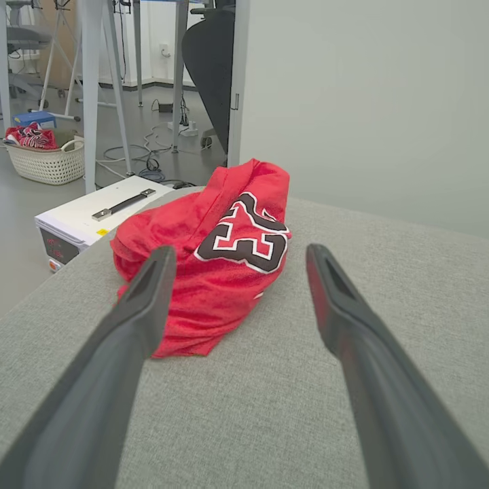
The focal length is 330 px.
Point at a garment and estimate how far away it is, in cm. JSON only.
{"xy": [214, 258], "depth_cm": 27.9}
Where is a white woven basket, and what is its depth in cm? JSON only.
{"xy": [47, 164], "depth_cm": 126.9}
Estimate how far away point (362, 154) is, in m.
0.675
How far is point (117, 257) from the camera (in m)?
0.320
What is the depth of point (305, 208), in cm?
48.5
